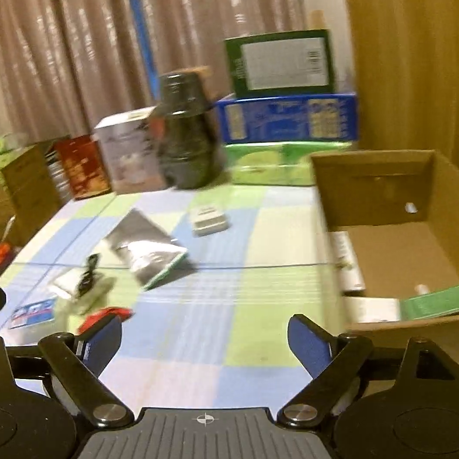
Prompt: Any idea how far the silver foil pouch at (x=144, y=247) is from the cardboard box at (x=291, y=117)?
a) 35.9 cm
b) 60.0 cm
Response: a)

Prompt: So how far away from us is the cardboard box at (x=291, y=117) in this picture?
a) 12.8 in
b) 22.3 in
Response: b)

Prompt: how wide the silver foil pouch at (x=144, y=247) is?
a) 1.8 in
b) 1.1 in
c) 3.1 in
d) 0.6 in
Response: c)

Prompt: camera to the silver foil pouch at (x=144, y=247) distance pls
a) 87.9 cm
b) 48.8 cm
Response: b)

